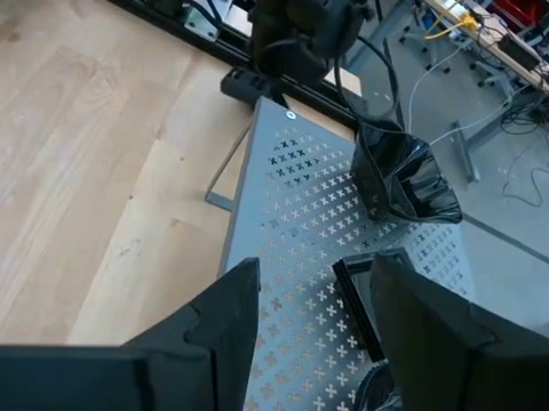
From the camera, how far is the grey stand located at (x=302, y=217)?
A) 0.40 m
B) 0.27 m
B) 0.27 m
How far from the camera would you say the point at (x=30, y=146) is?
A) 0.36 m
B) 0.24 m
A) 0.36 m
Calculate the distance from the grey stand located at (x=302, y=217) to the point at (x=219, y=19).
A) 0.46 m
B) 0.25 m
A) 0.46 m
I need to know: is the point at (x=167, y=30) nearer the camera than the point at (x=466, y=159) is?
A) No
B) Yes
B) Yes
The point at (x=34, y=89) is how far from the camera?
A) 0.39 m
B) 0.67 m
A) 0.39 m
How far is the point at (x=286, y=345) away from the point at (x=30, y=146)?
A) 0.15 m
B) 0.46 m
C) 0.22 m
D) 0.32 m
D) 0.32 m
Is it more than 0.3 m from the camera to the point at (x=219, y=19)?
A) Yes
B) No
A) Yes
